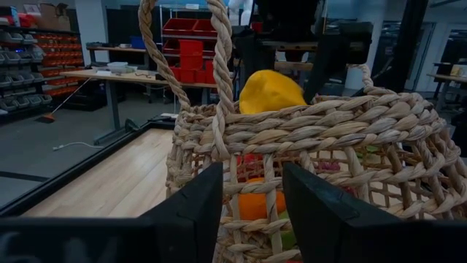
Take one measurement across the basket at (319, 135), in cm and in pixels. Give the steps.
Physical size ≈ 19.0 cm
Edge pixels: (172, 137), (421, 97)
Apparent size = sqrt((421 - 172)^2 + (137 - 97)^2) = 252 px
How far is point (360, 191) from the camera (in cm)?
13.6
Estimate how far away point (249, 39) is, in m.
0.303
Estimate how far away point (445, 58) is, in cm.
428.6
